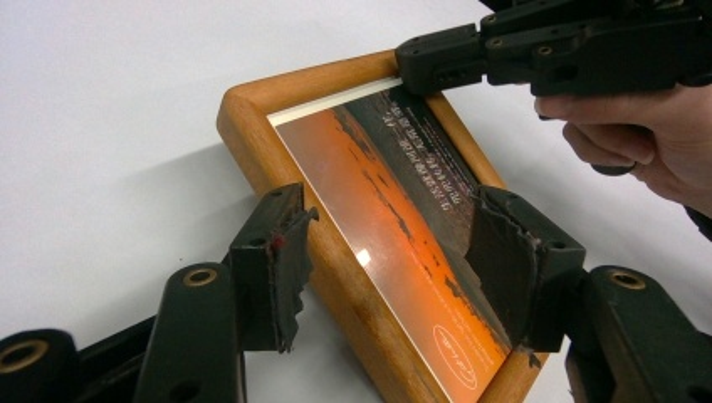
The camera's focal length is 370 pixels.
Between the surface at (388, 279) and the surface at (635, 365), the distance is ten centimetres.
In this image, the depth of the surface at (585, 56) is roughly fifteen centimetres.
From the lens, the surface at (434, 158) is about eighteen centimetres away.
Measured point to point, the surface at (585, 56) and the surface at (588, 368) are thirteen centimetres apart.
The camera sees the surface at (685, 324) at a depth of six centimetres.
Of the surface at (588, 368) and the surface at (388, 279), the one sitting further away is the surface at (388, 279).
